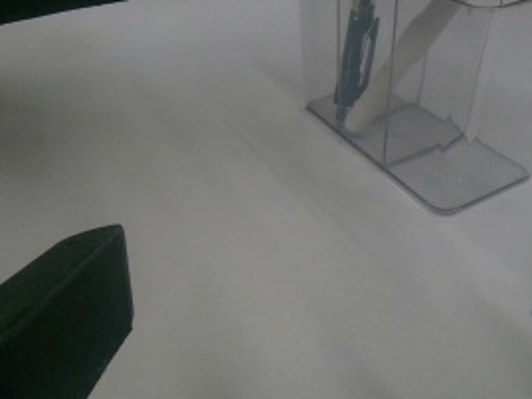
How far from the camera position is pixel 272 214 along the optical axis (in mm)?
197

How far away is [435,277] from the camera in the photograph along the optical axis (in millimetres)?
158

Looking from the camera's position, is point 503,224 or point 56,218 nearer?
point 503,224

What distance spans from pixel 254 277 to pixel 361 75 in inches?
4.17

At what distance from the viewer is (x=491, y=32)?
0.136 metres

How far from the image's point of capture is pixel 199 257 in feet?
0.591

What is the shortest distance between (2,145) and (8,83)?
102mm

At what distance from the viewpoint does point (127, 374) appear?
5.58 inches

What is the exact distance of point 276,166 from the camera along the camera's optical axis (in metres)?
0.225

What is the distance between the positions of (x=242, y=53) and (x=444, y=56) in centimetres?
22.9

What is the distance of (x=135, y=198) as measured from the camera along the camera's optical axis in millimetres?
216

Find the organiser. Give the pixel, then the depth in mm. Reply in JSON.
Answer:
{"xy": [467, 103], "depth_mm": 154}

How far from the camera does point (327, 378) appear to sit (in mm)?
133

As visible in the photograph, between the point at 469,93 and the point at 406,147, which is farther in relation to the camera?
the point at 406,147

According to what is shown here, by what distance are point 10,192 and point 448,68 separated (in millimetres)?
218

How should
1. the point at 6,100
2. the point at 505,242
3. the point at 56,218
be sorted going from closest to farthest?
1. the point at 505,242
2. the point at 56,218
3. the point at 6,100

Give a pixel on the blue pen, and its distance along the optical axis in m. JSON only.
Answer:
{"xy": [354, 56], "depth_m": 0.200}

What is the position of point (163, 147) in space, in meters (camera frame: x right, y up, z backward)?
(-0.059, 0.030, -0.251)

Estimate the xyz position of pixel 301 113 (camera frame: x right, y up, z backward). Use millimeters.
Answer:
(22, 53, -267)
